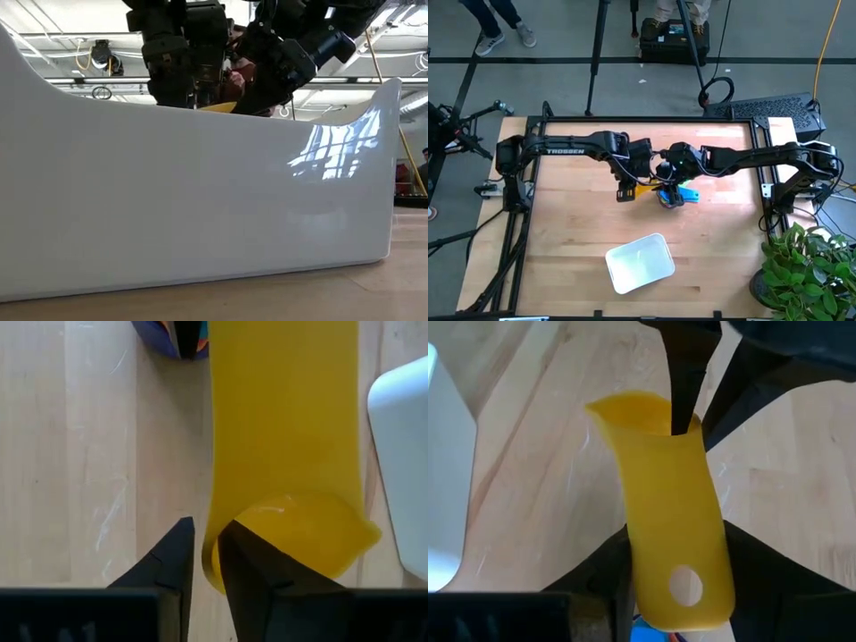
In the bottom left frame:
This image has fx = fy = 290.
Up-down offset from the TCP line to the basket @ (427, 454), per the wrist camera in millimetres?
9 mm up
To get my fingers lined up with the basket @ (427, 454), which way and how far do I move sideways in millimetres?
155 mm right
